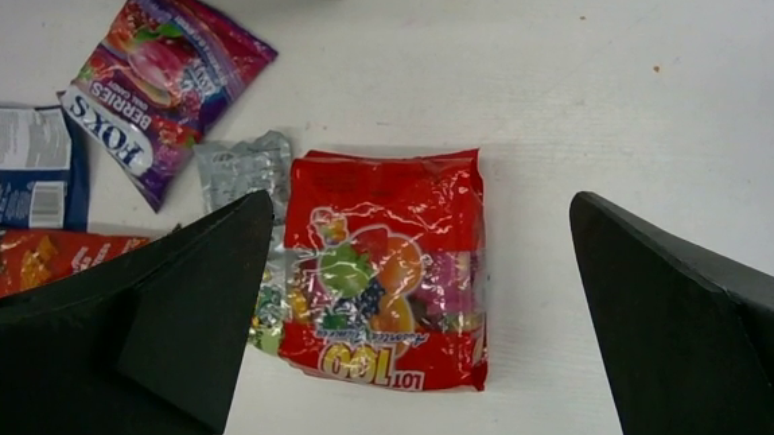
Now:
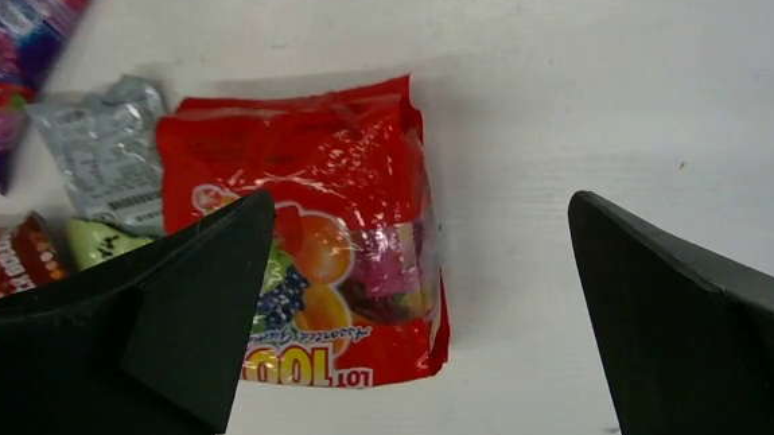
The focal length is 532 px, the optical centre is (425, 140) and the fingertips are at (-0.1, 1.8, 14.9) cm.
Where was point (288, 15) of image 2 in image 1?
[393, 101]
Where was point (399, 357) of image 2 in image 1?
[446, 364]
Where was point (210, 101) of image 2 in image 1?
[329, 154]
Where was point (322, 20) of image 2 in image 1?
[417, 107]
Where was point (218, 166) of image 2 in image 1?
[333, 194]
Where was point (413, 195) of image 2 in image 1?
[473, 234]
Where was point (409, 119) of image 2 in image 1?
[476, 179]
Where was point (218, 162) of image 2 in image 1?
[334, 191]
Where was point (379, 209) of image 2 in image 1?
[446, 238]
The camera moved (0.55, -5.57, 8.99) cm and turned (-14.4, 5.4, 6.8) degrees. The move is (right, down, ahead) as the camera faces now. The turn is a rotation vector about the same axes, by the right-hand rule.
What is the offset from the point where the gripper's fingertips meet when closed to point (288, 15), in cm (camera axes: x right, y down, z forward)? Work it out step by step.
Same point in image 1: (393, 101)
Lens distortion: small
Without the rotation = (393, 101) rotated by (14.4, -5.4, -6.8) degrees = (326, -32)
Shift in y = -32 − 15 = -47 px
Pixels from centre = -32 − 140 = -172 px
Depth = (focal length × move down − pixels from centre × move ahead) ÷ shift = (532 × (-5.57) − (-172) × 8.99) ÷ (-47) = (-2963.24 − (-1546.28)) ÷ (-47) = -1416.96 ÷ (-47) = 30.1 cm
Right of the camera = (x − centre x) × depth ÷ focal length = (288 − 425) × 30.1 ÷ 532 = -7.8 cm
Down from the camera = (y − centre y) × depth ÷ focal length = (15 − 140) × 30.1 ÷ 532 = -7.1 cm
From the fingertips = (right, down, depth) − fingertips = (-7.8, -7.1, 30.1) − (-0.1, 1.8, 14.9) = (-7.7, -8.9, 15.2) cm
Between the fingers? no
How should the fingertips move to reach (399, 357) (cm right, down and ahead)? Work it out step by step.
Same point in image 1: (446, 364)
Lens distortion: small
Without the rotation = (446, 364) rotated by (14.4, -5.4, -6.8) degrees = (413, 218)
Shift in y = 218 − 357 = -139 px
Pixels from centre = 218 − 140 = 78 px
Depth = (focal length × move down − pixels from centre × move ahead) ÷ shift = (532 × (-5.57) − 78 × 8.99) ÷ (-139) = (-2963.24 − 701.22) ÷ (-139) = -3664.46 ÷ (-139) = 26.4 cm
Right of the camera = (x − centre x) × depth ÷ focal length = (399 − 425) × 26.4 ÷ 532 = -1.3 cm
Down from the camera = (y − centre y) × depth ÷ focal length = (357 − 140) × 26.4 ÷ 532 = 10.8 cm
From the fingertips = (right, down, depth) − fingertips = (-1.3, 10.8, 26.4) − (-0.1, 1.8, 14.9) = (-1.2, 9.0, 11.5) cm
Between the fingers? no
